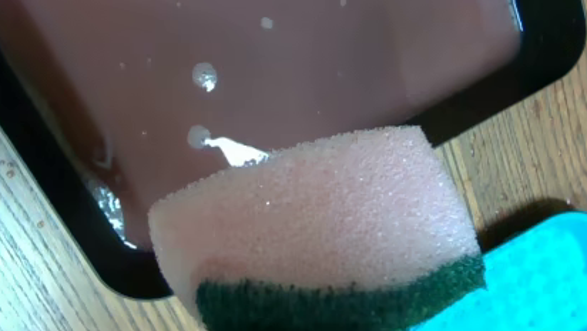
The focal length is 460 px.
The maroon tray at (235, 34) appears at a camera distance of 0.228 m.
Of the two, the spot at (540, 129) and the spot at (93, 310), the one nearest the camera is the spot at (93, 310).
The spot at (304, 280) sits 0.069 m from the camera.
The camera is separated from the spot at (506, 298) by 0.309 m.
